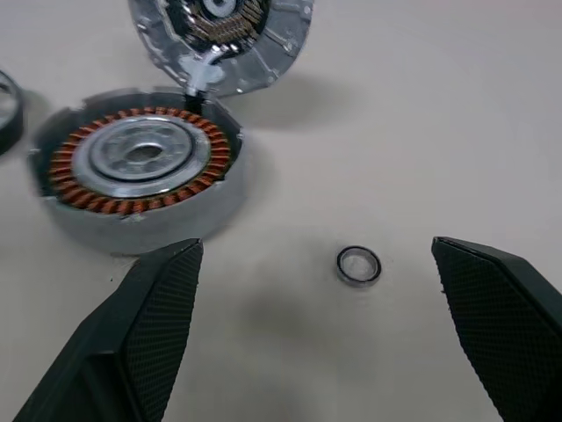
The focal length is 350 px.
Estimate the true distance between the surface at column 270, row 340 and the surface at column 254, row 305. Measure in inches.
I'd say 0.6 in.
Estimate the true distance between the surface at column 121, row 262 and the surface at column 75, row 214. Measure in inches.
I'd say 1.1 in.
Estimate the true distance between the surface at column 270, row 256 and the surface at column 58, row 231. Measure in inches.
I'd say 3.7 in.
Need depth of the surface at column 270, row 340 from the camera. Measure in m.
I'd estimate 0.122 m.
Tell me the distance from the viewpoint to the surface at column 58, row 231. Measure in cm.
I'd say 15.0 cm.
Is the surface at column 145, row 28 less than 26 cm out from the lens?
Yep
